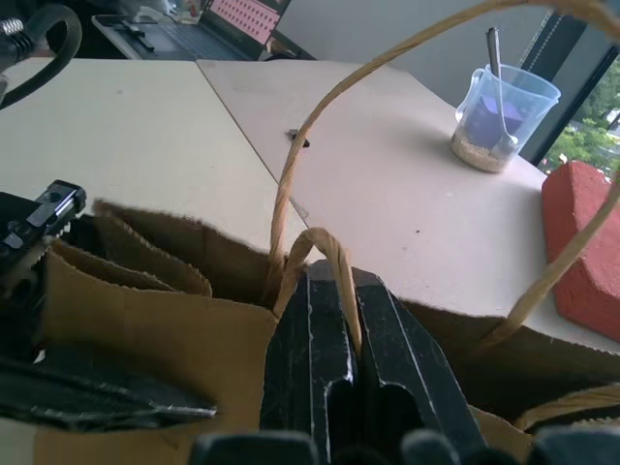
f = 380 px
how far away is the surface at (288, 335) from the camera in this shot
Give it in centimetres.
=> 6.6
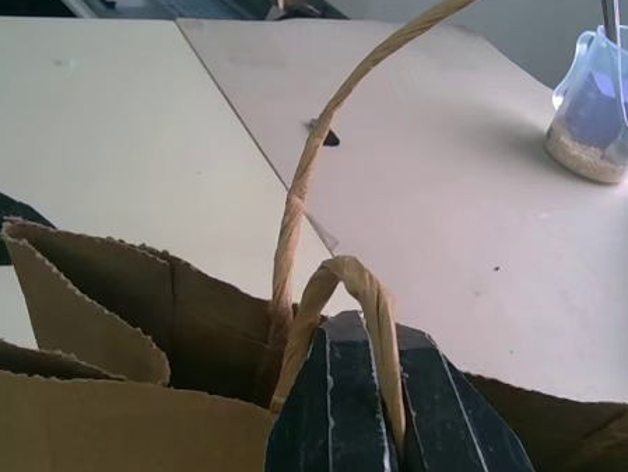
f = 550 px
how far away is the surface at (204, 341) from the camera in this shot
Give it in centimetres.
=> 10.6
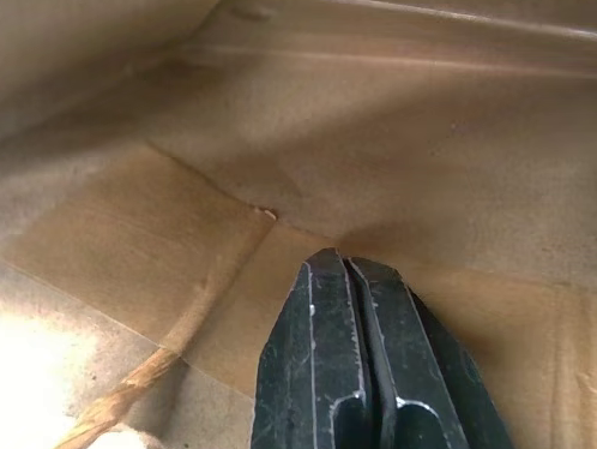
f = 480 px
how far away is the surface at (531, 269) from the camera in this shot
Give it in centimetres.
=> 9.9
